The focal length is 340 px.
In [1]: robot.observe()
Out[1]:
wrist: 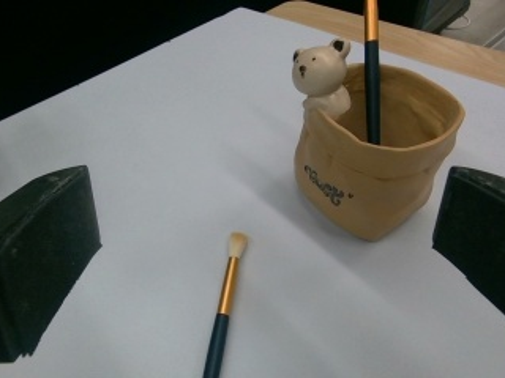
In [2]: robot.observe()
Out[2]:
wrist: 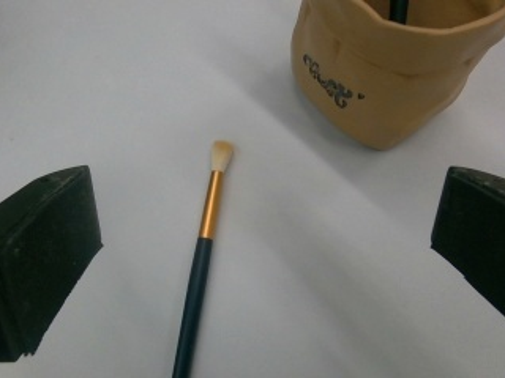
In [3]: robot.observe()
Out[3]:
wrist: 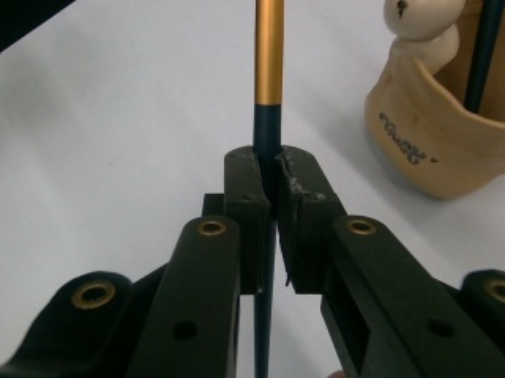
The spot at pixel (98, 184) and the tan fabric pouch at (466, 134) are 22.1 cm apart.
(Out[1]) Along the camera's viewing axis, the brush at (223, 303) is 18.6 cm out.
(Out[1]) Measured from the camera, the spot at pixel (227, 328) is 18.3 cm away.
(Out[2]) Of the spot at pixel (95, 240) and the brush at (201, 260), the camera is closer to the spot at pixel (95, 240).
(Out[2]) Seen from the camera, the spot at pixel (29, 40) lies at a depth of 24.7 cm.
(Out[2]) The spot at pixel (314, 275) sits 15.4 cm from the camera.
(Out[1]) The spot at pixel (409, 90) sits 19.3 cm from the camera.
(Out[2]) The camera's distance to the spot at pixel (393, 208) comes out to 16.2 cm.
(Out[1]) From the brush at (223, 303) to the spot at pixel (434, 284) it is 11.5 cm.
